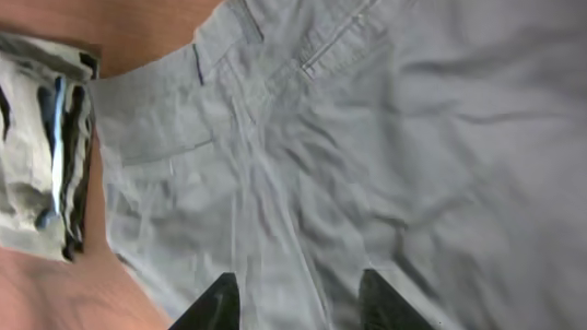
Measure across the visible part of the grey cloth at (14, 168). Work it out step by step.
Physical span ≈ 29.2 cm
Endpoints: (9, 247), (24, 38)
Apparent span = √((24 − 9)² + (247 − 38)²) = 210 px
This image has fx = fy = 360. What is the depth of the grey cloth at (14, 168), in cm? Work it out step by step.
Depth = focal length × physical span ÷ apparent span = 360 × 29.2 ÷ 210 = 50.1 cm
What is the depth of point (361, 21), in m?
0.296
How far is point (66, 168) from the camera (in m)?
0.433
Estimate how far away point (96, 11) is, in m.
0.432
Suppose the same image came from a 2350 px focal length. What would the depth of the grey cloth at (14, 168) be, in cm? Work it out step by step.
Depth = focal length × physical span ÷ apparent span = 2350 × 29.2 ÷ 210 = 326.8 cm
